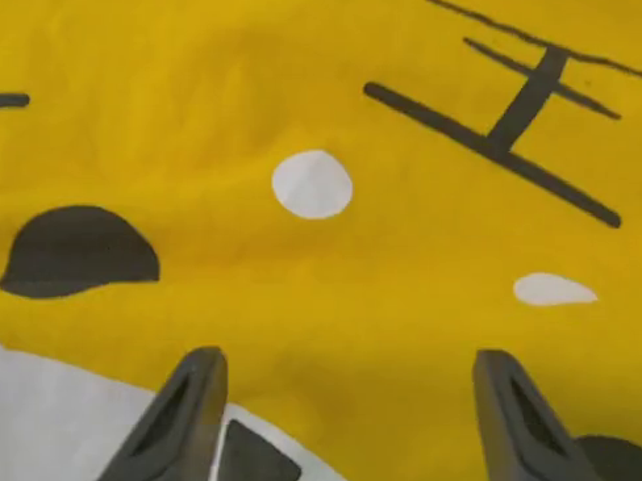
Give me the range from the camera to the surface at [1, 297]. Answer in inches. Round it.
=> 5
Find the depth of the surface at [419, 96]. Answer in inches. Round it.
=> 6
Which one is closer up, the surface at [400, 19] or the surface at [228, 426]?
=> surface at [228, 426]
